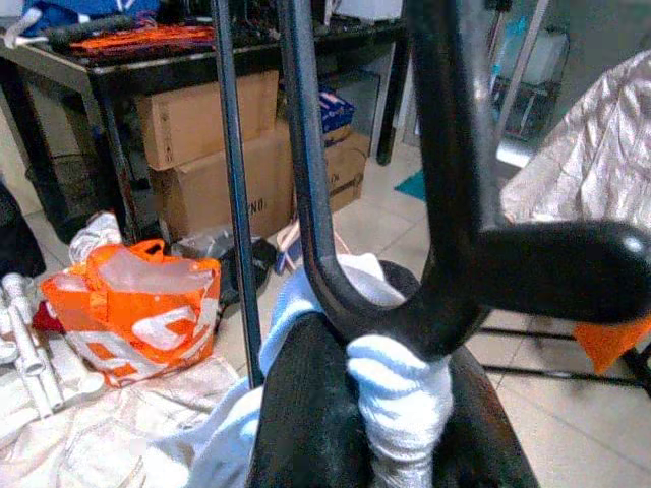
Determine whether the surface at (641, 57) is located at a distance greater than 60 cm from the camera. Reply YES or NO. YES
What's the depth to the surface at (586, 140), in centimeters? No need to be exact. 84 cm
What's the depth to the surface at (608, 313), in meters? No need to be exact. 0.05 m
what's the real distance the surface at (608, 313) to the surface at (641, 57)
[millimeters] 983 mm
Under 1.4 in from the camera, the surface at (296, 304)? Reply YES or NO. NO
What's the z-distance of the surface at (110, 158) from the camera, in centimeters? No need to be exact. 100 cm
